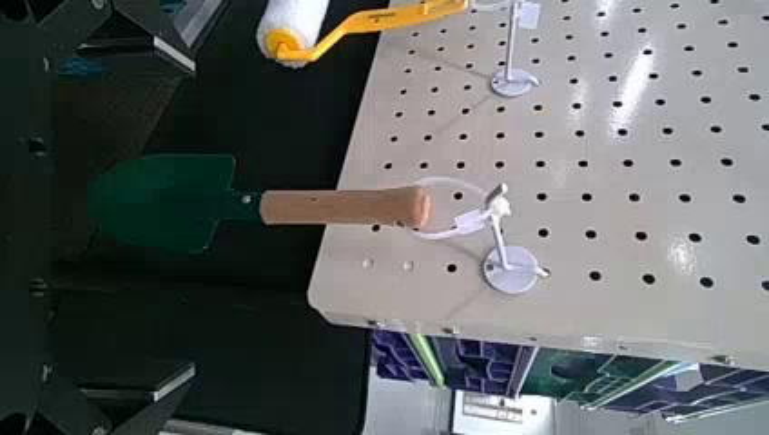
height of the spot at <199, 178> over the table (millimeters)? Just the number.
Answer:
88
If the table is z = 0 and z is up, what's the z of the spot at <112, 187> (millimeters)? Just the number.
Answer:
92
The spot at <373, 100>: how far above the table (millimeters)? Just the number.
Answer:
0
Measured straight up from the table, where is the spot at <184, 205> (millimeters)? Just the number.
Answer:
86
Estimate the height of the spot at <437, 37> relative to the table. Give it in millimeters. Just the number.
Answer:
0
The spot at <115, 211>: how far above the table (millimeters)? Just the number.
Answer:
86
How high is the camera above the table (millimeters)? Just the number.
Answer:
241
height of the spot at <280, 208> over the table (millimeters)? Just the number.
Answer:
89
